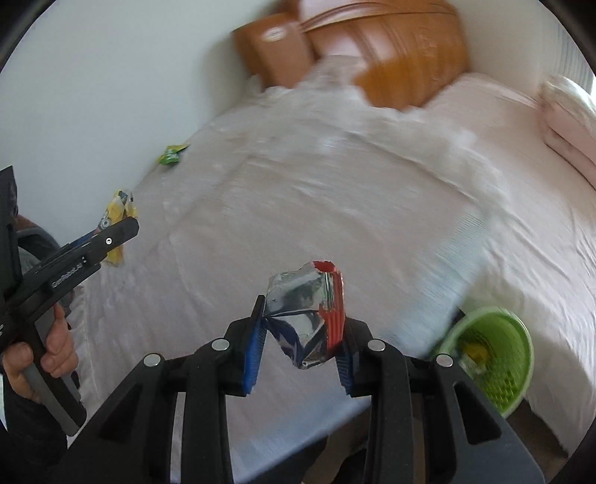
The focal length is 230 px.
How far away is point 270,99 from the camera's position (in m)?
0.426

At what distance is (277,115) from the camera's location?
0.333 m

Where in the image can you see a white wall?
[93, 93]

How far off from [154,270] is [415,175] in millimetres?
363

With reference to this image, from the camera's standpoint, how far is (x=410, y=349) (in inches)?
6.77

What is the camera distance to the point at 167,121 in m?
0.435

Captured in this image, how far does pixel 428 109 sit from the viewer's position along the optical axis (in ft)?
2.363

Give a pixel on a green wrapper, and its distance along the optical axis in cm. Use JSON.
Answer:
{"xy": [171, 154], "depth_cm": 42.5}

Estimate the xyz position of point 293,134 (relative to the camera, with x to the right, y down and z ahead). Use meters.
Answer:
(-0.006, -0.165, 0.315)

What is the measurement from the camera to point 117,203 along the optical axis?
16.9cm

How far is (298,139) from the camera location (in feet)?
1.017

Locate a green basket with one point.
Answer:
(495, 353)

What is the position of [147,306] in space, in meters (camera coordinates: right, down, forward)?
(-0.203, 0.084, 0.255)

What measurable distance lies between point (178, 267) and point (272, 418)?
0.212m

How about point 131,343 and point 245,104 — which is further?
point 245,104

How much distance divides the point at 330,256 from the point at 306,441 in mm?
188

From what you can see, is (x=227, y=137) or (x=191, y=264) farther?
(x=227, y=137)

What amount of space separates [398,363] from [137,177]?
24.87 inches

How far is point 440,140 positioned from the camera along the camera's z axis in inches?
8.62

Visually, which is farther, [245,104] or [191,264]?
[245,104]
